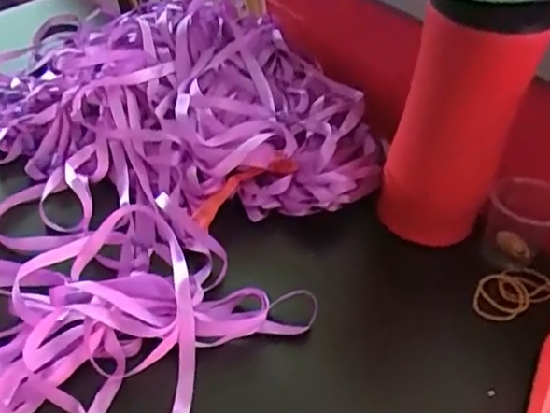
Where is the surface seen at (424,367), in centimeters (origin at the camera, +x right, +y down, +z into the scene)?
(10.0, 11.0, 45.3)

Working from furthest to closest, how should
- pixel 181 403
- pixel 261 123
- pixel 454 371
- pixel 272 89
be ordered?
pixel 272 89, pixel 261 123, pixel 454 371, pixel 181 403

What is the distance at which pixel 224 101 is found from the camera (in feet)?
1.702

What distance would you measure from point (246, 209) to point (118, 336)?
15.8 centimetres

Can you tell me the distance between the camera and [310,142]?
1.680 ft

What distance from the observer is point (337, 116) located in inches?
21.33

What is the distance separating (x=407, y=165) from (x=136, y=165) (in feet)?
0.679

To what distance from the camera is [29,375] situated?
1.190ft

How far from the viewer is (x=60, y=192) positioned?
0.502 metres

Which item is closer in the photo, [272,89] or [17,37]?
[272,89]

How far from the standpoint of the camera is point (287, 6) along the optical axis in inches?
27.84

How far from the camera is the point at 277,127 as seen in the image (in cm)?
50.7

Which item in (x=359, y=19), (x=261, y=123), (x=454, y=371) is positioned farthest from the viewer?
(x=359, y=19)

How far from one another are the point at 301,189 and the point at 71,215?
7.24 inches

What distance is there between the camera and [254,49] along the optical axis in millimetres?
595

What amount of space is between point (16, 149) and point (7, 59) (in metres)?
0.183

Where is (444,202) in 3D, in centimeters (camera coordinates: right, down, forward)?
(12.1, -0.3, 49.0)

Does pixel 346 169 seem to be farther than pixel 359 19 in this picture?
No

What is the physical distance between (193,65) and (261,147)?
12.9 cm

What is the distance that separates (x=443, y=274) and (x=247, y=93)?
0.698ft

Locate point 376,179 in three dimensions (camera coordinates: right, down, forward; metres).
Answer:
(0.077, -0.020, 0.513)

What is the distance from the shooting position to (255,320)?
410 mm

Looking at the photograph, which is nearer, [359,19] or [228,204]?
[228,204]
